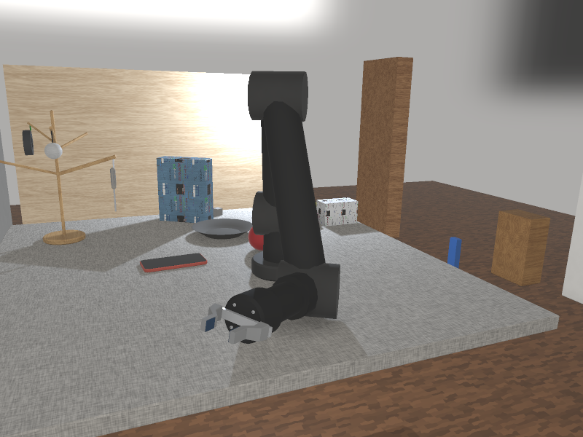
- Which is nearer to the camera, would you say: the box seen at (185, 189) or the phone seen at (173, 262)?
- It looks like the phone is nearer.
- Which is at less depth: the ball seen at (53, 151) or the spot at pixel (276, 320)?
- Should be the spot at pixel (276, 320).
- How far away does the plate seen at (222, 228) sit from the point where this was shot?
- Somewhere near 1.45 meters.
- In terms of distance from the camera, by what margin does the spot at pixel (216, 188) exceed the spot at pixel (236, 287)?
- Around 1.00 meters deeper.
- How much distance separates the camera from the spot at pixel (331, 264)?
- 0.85 meters or so.
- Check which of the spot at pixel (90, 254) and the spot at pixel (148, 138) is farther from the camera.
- the spot at pixel (148, 138)
